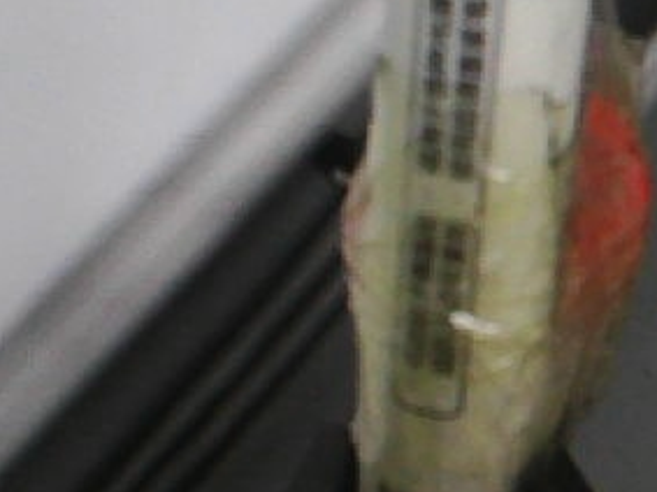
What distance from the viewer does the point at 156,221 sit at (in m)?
0.213

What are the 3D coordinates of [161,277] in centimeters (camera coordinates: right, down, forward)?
(-3.1, 0.6, 21.5)

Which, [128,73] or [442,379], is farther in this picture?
[128,73]

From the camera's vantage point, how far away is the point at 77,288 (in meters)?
0.213

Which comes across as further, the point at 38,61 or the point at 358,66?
the point at 358,66

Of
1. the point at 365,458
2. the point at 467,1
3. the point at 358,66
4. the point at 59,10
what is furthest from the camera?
the point at 358,66

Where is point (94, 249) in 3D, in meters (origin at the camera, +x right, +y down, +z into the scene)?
(-0.042, 0.000, 0.212)

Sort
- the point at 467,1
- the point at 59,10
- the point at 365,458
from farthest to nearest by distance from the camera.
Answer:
the point at 59,10
the point at 365,458
the point at 467,1

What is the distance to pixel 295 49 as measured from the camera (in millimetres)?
212

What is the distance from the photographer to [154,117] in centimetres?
20.5

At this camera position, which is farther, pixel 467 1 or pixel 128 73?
pixel 128 73

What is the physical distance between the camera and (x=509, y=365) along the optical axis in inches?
3.23

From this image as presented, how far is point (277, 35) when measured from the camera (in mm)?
209

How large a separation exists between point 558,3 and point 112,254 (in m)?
0.154

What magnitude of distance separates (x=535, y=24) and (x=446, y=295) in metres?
0.020

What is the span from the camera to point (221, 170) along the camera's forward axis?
8.37 inches

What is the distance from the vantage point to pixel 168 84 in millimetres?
203

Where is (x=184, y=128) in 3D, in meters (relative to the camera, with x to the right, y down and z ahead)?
(-0.026, -0.021, 0.209)

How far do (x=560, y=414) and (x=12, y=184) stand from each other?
5.12 inches

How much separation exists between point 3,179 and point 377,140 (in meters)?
0.134

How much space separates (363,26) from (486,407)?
14.0 centimetres

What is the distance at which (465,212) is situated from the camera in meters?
0.075

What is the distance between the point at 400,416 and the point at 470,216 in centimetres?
1.8
